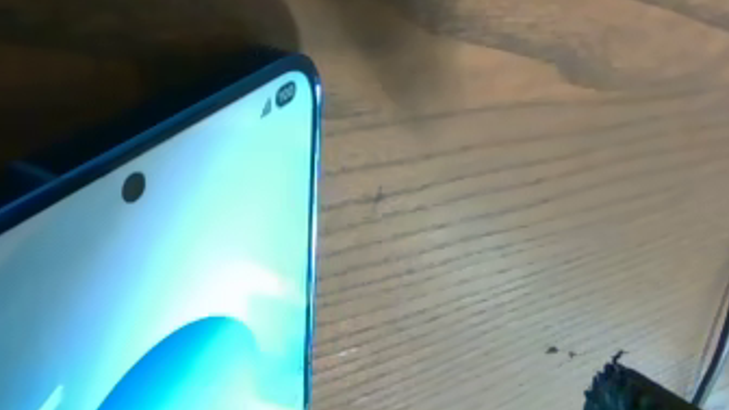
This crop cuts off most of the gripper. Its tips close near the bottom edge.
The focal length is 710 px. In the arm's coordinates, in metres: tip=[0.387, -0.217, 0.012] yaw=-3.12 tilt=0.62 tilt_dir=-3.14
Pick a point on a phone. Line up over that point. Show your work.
Phone: at (20, 376)
Where the gripper would land: (229, 350)
Offset right in the image ≈ -0.029 m
Offset up in the image ≈ 0.013 m (measured in the arm's xy plane; from this camera angle, the point appears below the landing spot)
Image right, in the arm's axes = (cos(yaw), sin(yaw)) = (cos(-3.12), sin(-3.12)) = (-1.000, -0.022)
Image up, in the arm's axes = (-sin(yaw), cos(yaw)) = (0.022, -1.000)
Move = offset right · image right + offset up · image up = -0.029 · (-1.000, -0.022) + 0.013 · (0.022, -1.000) = (0.029, -0.012) m
Goal = tip + move = (0.387, -0.217) + (0.029, -0.012) = (0.416, -0.229) m
Length of the move = √(0.029² + (-0.012)²) = 0.031 m
Lined up before the move (within 0.02 m)? 0.031 ≥ 0.02, so no
